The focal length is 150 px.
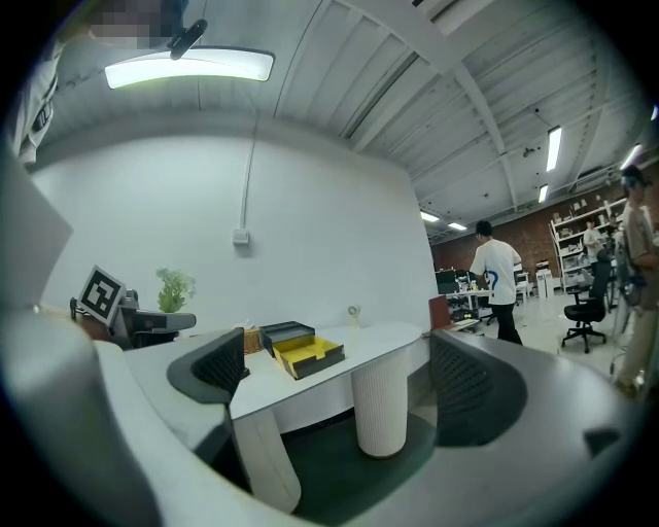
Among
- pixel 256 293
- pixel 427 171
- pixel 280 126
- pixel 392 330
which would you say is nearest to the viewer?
pixel 392 330

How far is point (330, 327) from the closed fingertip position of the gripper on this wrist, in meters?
0.940

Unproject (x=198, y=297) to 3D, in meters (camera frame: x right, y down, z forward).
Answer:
(-0.719, 0.208, 0.678)

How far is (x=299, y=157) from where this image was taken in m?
1.175

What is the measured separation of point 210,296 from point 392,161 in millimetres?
2497

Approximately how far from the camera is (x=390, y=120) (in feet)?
4.348

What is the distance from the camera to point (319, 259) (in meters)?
1.059

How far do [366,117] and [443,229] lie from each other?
4.323 m

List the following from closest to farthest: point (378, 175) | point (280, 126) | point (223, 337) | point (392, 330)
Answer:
point (223, 337) < point (392, 330) < point (280, 126) < point (378, 175)

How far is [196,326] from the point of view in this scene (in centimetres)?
63.8

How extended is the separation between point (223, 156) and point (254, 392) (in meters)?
1.375

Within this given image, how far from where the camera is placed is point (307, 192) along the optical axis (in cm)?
113.2

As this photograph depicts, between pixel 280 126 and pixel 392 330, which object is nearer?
pixel 392 330

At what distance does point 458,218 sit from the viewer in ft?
12.335

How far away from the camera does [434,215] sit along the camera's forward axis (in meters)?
3.279

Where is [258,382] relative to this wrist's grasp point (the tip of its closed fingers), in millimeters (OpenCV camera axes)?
(-205, 308, 256)

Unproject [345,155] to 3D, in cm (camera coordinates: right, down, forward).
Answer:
(14.6, -108.1, 144.3)

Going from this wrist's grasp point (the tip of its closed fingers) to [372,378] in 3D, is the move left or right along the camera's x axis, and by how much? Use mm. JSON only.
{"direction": "right", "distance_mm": 191}

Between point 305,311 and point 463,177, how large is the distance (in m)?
3.283

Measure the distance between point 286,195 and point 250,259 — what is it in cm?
53.0

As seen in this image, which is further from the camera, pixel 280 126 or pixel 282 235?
pixel 280 126

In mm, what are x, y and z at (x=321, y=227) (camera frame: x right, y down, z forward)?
(-70, -232, 1122)

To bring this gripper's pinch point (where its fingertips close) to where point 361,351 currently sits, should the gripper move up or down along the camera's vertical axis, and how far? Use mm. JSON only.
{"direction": "down", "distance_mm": 303}

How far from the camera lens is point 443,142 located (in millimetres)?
1522

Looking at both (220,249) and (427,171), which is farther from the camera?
(427,171)

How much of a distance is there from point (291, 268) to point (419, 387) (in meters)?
1.612

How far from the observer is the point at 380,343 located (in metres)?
0.602
